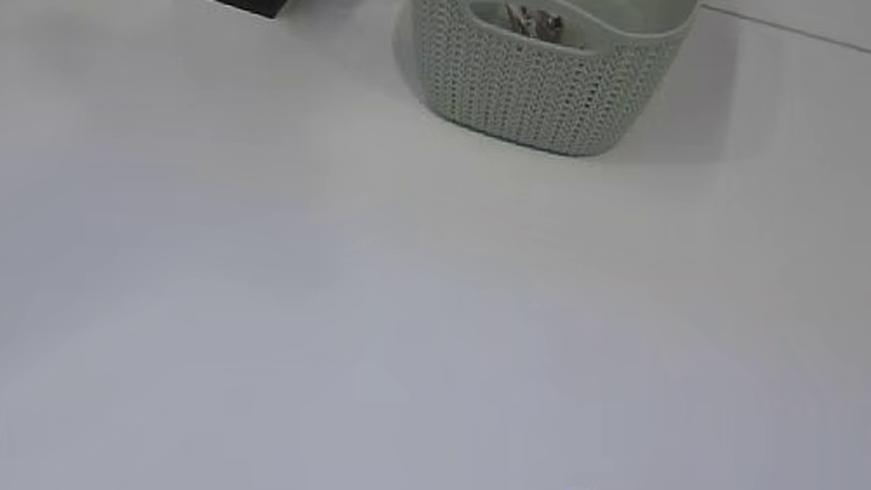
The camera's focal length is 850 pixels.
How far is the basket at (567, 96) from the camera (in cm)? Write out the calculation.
True span ≈ 13.6 cm
Edge pixels: (418, 56), (673, 56)
Apparent span = 673 - 418 = 255 px
Depth = focal length × true span / apparent span = 850 × 13.6 / 255 = 45.3 cm
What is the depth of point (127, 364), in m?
0.38
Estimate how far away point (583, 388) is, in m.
0.40
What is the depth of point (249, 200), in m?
0.45
